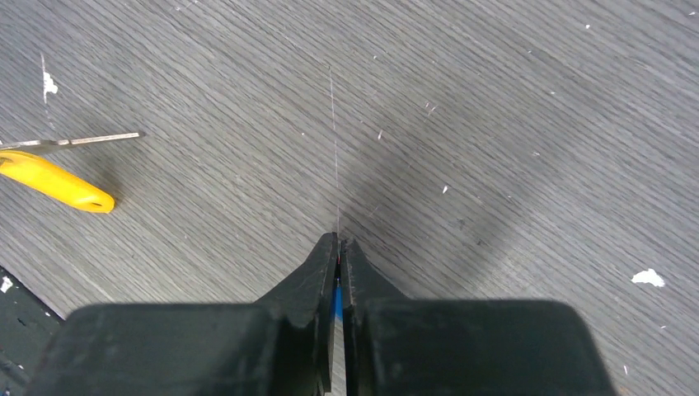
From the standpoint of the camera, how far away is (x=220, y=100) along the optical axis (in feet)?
0.52

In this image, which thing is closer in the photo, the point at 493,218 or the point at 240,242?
the point at 493,218

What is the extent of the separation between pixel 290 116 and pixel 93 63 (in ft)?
0.34

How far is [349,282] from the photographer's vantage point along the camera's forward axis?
95 mm

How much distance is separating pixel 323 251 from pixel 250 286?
0.195 ft

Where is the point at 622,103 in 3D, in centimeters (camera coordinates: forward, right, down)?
(13.1, 10.3, -3.7)

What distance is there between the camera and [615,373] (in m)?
0.14

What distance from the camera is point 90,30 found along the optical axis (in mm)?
168

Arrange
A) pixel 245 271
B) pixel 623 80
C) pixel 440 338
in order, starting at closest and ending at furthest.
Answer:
1. pixel 440 338
2. pixel 623 80
3. pixel 245 271

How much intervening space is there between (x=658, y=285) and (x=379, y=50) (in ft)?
0.46

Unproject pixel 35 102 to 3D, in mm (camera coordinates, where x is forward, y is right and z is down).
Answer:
(177, -156, -50)

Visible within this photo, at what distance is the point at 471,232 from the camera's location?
145mm

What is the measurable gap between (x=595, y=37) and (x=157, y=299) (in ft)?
0.72

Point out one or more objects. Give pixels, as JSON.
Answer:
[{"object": "blue-tagged key", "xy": [337, 302]}]

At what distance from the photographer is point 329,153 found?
153mm

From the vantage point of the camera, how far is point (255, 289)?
0.17 m

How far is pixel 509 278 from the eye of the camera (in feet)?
0.47

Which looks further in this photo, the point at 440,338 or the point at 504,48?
the point at 504,48
